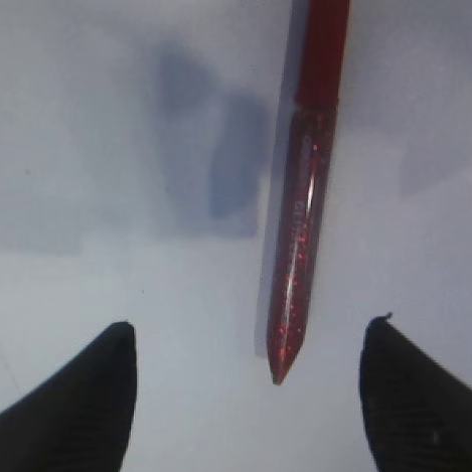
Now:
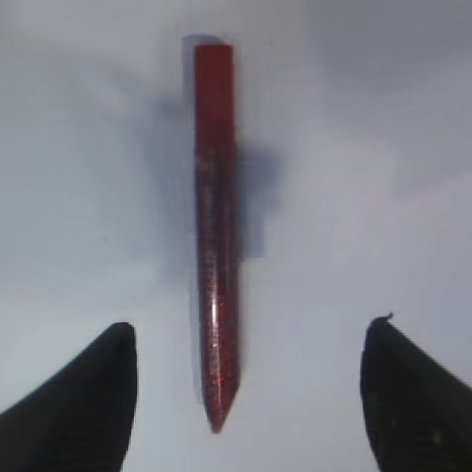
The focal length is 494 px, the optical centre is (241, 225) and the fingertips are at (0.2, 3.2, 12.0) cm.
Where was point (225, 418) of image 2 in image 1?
[288, 370]
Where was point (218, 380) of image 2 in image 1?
[286, 333]
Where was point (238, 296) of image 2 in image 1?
[316, 252]
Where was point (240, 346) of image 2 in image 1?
[308, 301]
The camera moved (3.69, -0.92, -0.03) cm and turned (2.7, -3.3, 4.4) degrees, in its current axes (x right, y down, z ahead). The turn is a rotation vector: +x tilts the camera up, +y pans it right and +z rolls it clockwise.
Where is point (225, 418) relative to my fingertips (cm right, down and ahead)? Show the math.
Same point in image 1: (288, 370)
Lens distortion: small
Without the rotation = (288, 370) rotated by (-2.7, 3.3, -4.4) degrees = (330, 392)
Parallax in x = 330 - 225 = 105 px
Pixels from centre = 330 - 241 = 89 px
Depth = (focal length * move right - pixels from centre * move ahead) / parallax = (494 * 3.69 - 89 * (-0.03)) / 105 = (1822.86 - (-2.67)) / 105 = 1825.53 / 105 = 17.4 cm
Right of the camera = (x - centre x) * depth / focal length = (225 - 241) * 17.4 / 494 = -0.6 cm
Down from the camera = (y - centre y) * depth / focal length = (418 - 225) * 17.4 / 494 = 6.8 cm
Offset = (right, down, depth) - fingertips = (-0.6, 6.8, 17.4) - (0.2, 3.2, 12.0) = (-0.8, 3.6, 5.4) cm
Between the fingers? no
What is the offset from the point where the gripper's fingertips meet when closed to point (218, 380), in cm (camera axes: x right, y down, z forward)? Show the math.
Same point in image 1: (286, 333)
Lens distortion: small
Without the rotation = (286, 333) rotated by (-2.7, 3.3, -4.4) degrees = (325, 354)
Parallax in x = 325 - 218 = 107 px
Pixels from centre = 325 - 241 = 84 px
Depth = (focal length * move right - pixels from centre * move ahead) / parallax = (494 * 3.69 - 84 * (-0.03)) / 107 = (1822.86 - (-2.52)) / 107 = 1825.38 / 107 = 17.1 cm
Right of the camera = (x - centre x) * depth / focal length = (218 - 241) * 17.1 / 494 = -0.8 cm
Down from the camera = (y - centre y) * depth / focal length = (380 - 225) * 17.1 / 494 = 5.4 cm
Offset = (right, down, depth) - fingertips = (-0.8, 5.4, 17.1) - (0.2, 3.2, 12.0) = (-1.0, 2.2, 5.1) cm
Between the fingers? no
